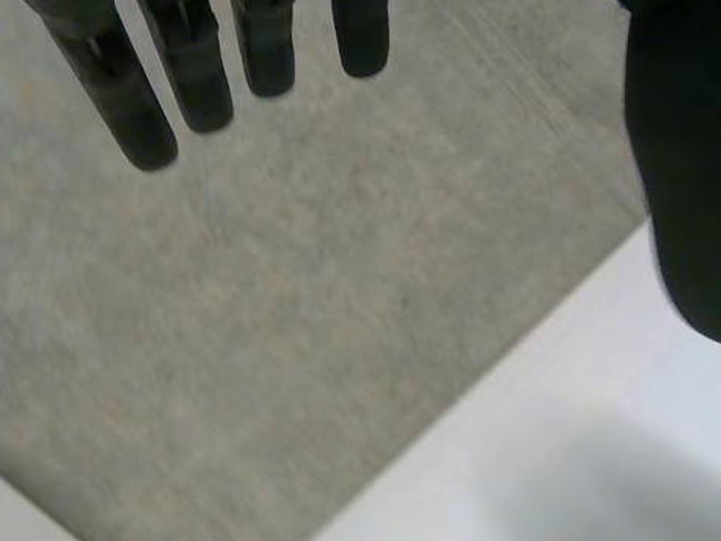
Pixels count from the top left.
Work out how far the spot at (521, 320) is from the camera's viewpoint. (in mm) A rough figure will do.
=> 534
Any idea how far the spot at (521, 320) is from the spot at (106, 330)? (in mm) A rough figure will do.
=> 364
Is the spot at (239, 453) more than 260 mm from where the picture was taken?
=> yes
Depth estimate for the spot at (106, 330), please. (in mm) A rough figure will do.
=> 520
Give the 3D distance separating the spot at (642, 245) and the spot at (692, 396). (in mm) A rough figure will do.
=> 192
